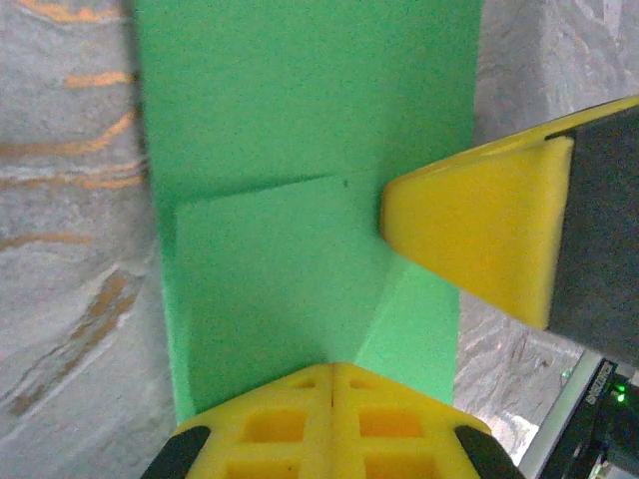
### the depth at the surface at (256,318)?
3.0 inches.

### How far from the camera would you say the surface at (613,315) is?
2.6 inches.

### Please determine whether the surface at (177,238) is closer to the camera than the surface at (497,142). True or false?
True.

